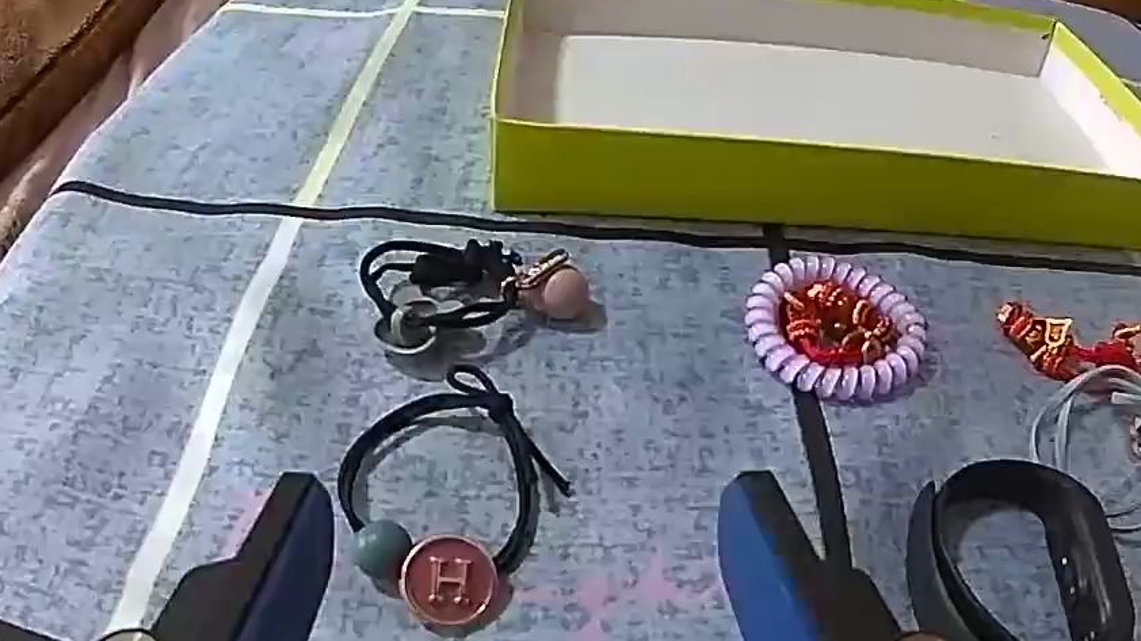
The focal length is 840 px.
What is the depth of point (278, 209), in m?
0.27
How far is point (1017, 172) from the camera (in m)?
0.24
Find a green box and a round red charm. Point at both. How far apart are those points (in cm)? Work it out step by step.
Green box: at (651, 90), depth ≈ 33.1 cm
Round red charm: at (447, 580), depth ≈ 16.3 cm
Gap across the image ≈ 15.4 cm
Depth gap = 33.1 - 16.3 = 16.8 cm
Distance = sqrt(gap across the image^2 + depth gap^2) = sqrt(15.4^2 + 16.8^2) = 22.8 cm
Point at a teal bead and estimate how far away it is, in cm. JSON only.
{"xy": [380, 549], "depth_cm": 16.9}
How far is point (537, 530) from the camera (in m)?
0.18
